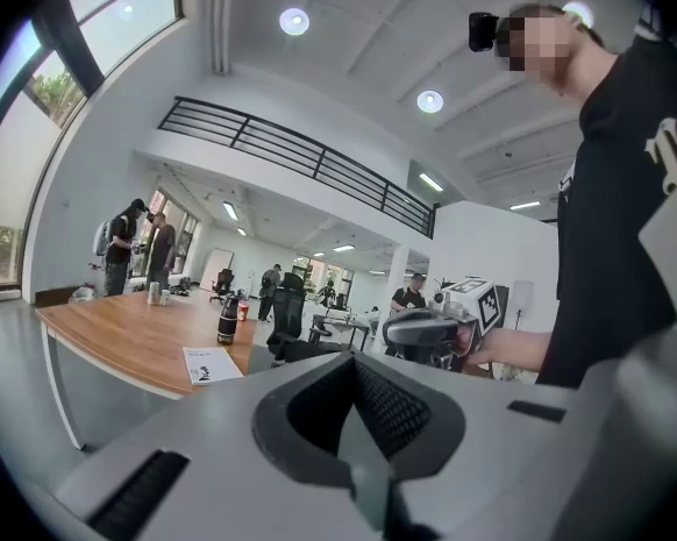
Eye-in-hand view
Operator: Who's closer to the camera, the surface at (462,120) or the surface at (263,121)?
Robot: the surface at (263,121)
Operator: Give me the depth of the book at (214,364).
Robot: 0.58 meters
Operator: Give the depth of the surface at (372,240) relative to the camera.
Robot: 4.53 meters
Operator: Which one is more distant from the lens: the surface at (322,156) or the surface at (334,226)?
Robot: the surface at (334,226)
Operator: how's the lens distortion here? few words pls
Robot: Strong fisheye distortion, dark corners
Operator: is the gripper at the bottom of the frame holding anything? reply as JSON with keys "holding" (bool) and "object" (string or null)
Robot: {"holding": false, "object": null}
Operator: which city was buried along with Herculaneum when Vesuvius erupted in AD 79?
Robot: Pompeii was buried along with Herculaneum in that eruption.
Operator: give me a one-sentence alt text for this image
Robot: Fisheye view of a bright, high-ceilinged workspace with a wooden table, office chairs and several people standing around.
